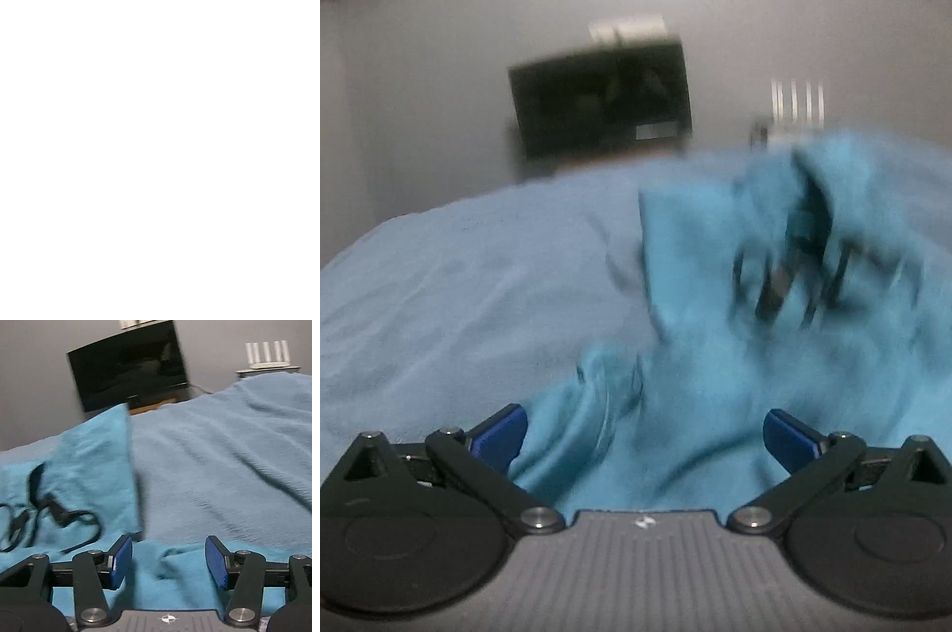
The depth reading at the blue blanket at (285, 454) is 0.36 m.
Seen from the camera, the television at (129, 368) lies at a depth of 1.51 m.
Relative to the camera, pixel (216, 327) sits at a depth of 1.42 m.
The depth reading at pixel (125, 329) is 1.55 m.
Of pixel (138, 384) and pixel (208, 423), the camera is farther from pixel (138, 384).
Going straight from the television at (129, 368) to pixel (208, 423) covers 1.14 m.
